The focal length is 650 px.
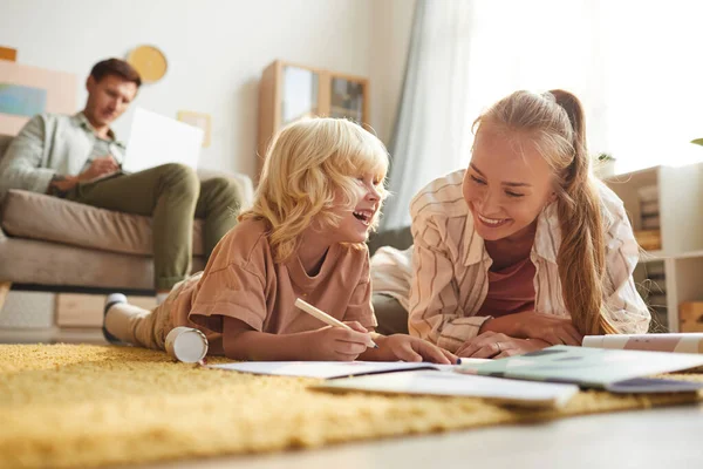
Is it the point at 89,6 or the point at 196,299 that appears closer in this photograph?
the point at 196,299

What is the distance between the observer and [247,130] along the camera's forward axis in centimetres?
369

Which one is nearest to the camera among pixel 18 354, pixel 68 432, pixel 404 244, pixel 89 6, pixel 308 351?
pixel 68 432

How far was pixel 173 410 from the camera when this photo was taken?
0.45m

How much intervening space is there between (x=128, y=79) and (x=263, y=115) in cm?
124

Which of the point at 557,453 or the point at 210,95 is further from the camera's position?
the point at 210,95

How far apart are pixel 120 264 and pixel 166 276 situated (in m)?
0.23

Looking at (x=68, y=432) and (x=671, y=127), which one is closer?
(x=68, y=432)

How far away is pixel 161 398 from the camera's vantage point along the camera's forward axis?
516 millimetres

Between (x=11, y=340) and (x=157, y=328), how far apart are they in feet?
2.77

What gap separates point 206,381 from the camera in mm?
650

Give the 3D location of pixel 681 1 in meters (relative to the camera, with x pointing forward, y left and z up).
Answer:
(2.24, -1.14, 0.80)

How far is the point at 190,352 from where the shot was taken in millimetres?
919

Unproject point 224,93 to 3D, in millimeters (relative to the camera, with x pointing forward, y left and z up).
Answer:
(3635, 710, 789)

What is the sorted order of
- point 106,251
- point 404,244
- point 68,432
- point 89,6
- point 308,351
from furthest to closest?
point 89,6 > point 404,244 > point 106,251 > point 308,351 > point 68,432

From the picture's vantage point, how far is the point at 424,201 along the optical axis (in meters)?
1.31

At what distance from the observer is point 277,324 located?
111cm

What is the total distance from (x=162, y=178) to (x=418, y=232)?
1099mm

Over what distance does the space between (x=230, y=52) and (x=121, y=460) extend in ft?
11.8

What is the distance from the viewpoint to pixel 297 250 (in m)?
1.12

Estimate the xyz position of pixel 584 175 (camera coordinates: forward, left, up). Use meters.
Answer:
(1.18, -0.42, 0.11)

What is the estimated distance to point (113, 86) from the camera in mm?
2486

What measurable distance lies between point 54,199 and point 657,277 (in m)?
1.95
